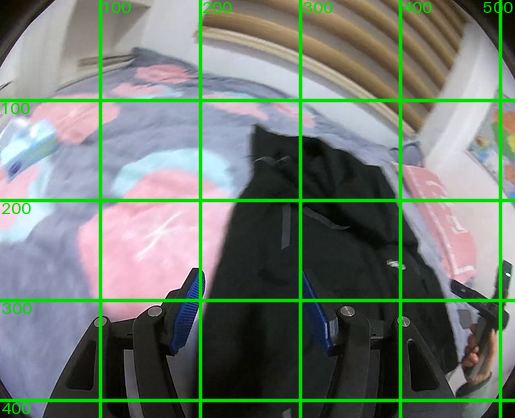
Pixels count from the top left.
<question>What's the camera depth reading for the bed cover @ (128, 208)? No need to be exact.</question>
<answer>21 cm</answer>
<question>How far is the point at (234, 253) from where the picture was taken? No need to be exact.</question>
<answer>20 cm</answer>
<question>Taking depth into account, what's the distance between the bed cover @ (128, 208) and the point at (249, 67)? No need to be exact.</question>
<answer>94 cm</answer>
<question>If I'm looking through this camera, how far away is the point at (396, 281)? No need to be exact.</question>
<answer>28 cm</answer>
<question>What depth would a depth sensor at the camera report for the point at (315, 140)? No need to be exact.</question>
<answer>42 cm</answer>
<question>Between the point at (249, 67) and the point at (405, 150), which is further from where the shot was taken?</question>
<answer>the point at (405, 150)</answer>
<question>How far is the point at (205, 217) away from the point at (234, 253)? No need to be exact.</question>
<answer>7 cm</answer>
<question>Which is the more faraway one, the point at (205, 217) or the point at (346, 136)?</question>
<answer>the point at (346, 136)</answer>
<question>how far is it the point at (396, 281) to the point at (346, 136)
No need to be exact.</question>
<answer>82 cm</answer>
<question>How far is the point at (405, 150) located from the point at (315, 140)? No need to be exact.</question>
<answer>99 cm</answer>
